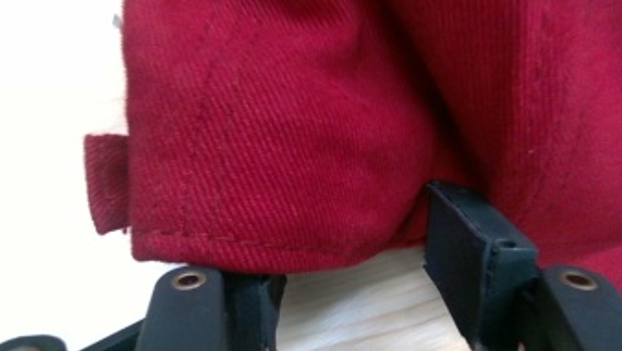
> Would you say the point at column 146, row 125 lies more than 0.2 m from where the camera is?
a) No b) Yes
a
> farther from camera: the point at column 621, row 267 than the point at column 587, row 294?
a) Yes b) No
a
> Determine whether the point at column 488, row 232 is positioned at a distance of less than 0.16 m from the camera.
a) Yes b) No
a
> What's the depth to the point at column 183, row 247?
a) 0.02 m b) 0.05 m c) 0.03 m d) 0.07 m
d
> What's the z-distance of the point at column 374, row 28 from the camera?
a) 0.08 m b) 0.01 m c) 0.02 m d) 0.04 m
a
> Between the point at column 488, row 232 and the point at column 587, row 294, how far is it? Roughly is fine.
0.02 m
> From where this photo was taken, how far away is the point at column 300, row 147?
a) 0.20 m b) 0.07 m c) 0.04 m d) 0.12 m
b
